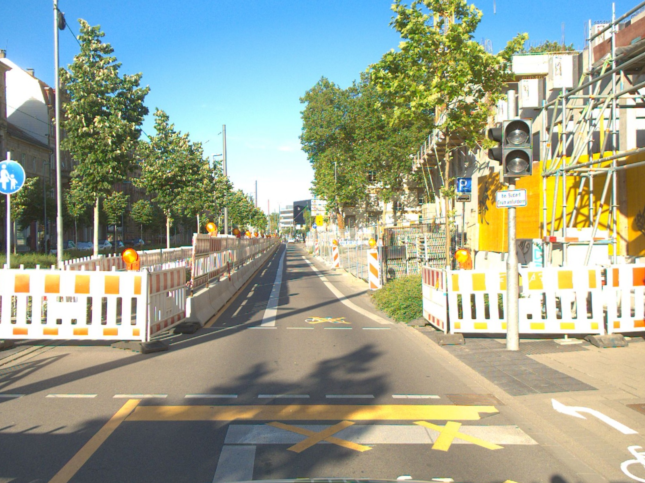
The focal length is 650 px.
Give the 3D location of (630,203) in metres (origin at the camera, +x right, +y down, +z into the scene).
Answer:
(6.15, -0.73, 13.09)

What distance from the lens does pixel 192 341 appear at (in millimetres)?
9976

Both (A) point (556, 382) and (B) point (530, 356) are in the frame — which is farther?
(B) point (530, 356)

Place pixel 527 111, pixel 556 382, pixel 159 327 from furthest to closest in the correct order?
pixel 527 111, pixel 159 327, pixel 556 382

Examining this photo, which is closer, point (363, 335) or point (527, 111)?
point (363, 335)

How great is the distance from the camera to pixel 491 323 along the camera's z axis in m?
9.79

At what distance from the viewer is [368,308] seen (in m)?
15.0

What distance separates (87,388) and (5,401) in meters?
0.81

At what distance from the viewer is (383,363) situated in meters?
8.31

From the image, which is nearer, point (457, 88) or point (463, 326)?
point (463, 326)

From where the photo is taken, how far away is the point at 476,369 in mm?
7984

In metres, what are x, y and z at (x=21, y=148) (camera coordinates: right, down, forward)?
(-33.29, -9.83, 71.32)

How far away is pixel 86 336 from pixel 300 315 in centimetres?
524

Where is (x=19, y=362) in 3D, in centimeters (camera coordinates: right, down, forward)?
(-386, 147, 822)

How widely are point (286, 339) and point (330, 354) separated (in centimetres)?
145

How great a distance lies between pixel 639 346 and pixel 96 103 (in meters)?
12.3

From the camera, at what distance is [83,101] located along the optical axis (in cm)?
1518

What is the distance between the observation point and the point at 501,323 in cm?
976

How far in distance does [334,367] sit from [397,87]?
7812 mm

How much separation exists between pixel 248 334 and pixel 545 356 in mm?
4670

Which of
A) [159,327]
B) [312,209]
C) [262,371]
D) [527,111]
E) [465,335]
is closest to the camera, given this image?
[262,371]

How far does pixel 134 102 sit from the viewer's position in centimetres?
1614

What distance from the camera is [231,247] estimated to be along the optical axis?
19.5m
